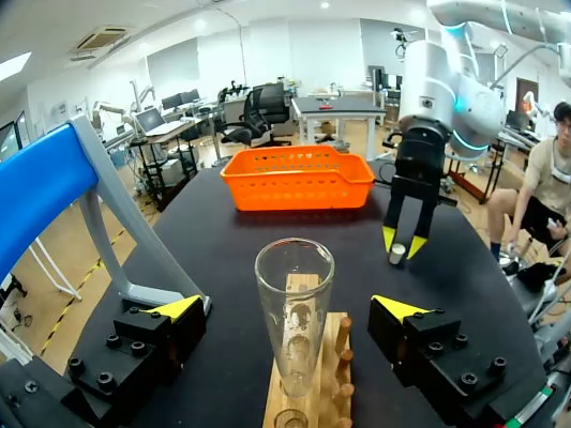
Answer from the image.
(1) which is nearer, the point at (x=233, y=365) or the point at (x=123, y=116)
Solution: the point at (x=233, y=365)
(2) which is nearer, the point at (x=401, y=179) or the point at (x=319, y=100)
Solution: the point at (x=401, y=179)
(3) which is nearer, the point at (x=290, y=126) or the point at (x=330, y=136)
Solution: the point at (x=330, y=136)
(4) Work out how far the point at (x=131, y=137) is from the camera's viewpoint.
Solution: around 2.50 metres
